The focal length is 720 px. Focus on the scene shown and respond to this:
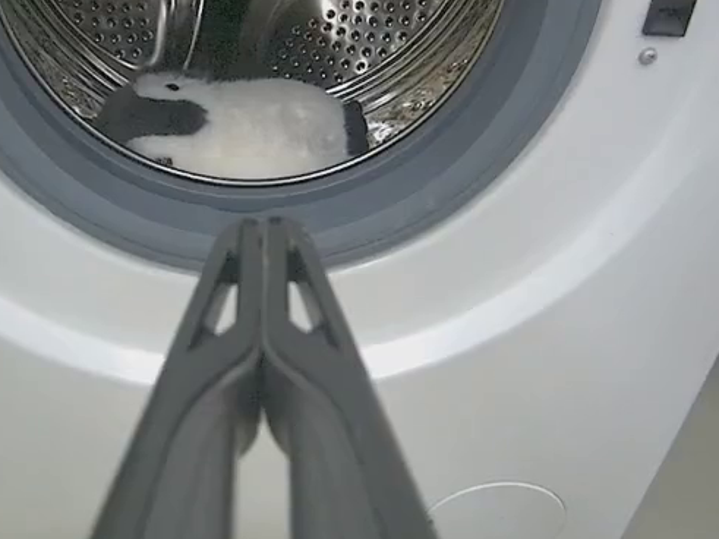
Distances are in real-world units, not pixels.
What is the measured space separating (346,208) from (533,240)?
11.4 cm

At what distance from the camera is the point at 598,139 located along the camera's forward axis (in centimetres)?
41.0

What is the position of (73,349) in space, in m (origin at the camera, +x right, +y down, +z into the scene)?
(-0.180, 0.051, 0.441)

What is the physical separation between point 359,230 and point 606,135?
147 mm

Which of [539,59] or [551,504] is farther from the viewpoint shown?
[551,504]

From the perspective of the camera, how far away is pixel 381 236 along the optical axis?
0.43 m

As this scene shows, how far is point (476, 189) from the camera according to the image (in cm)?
41.8

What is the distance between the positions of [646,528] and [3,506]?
0.56m

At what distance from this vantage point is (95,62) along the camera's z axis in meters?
0.50

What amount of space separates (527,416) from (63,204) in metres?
0.33

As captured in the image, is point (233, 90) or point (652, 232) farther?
point (233, 90)

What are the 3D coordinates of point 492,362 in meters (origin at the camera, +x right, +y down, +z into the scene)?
(0.082, 0.058, 0.476)

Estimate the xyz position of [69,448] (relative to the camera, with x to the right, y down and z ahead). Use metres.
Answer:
(-0.198, 0.123, 0.484)

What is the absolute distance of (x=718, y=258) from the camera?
1.463 ft

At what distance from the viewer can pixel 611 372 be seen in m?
0.49

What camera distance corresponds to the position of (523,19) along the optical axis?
1.241ft

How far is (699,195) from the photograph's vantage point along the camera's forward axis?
416 mm

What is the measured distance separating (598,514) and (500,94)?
361mm

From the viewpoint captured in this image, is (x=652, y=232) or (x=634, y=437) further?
(x=634, y=437)

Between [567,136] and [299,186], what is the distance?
6.80 inches

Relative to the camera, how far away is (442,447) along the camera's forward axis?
52.1 cm
